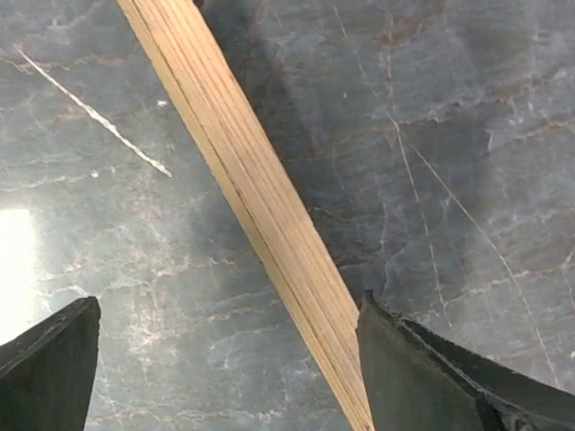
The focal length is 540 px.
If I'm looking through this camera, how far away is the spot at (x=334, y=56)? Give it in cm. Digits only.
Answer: 17
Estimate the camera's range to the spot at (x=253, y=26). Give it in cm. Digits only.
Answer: 17
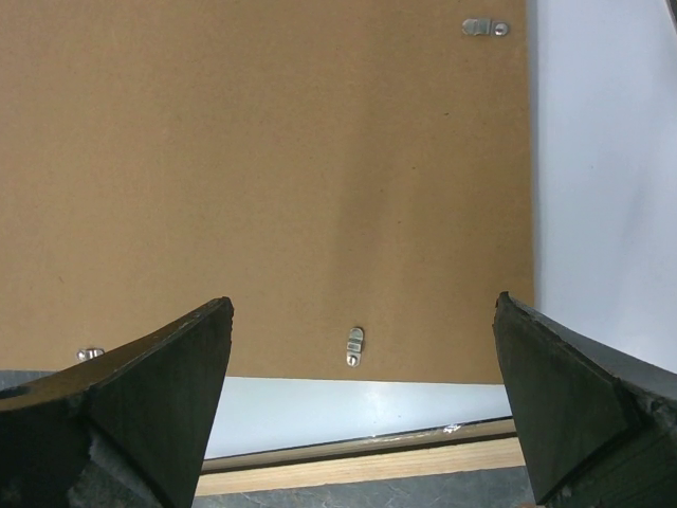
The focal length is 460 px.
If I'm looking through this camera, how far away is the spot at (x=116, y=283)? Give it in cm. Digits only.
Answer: 31
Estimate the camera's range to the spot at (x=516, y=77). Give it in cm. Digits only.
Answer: 23
